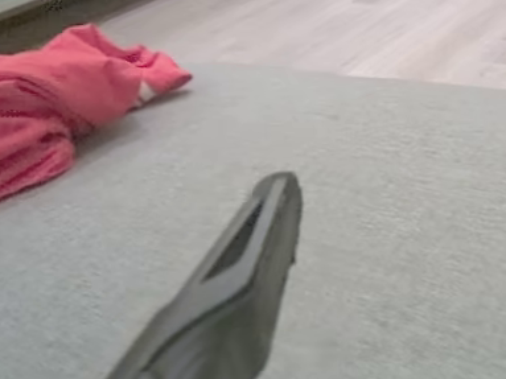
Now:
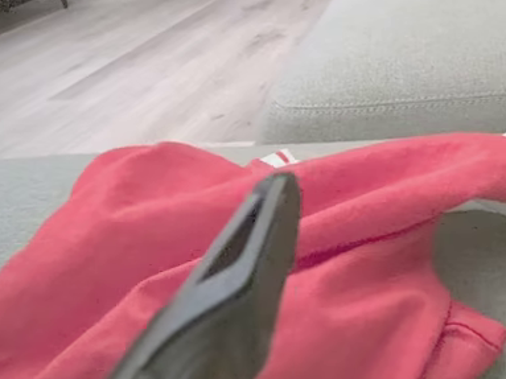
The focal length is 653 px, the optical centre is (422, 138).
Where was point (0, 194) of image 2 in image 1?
[358, 126]
